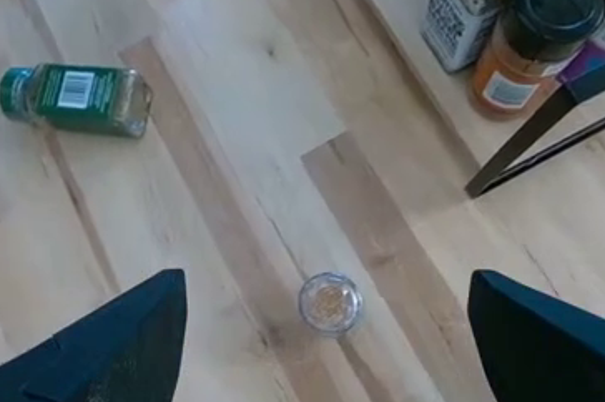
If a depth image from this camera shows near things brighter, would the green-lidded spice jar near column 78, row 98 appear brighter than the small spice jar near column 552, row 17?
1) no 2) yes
1
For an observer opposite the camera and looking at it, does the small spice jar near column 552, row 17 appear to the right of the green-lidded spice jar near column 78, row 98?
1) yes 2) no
2
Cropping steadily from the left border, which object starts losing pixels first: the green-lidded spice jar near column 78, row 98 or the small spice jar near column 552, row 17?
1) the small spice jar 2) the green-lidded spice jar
2
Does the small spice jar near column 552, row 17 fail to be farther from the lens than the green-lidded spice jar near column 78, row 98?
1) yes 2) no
1
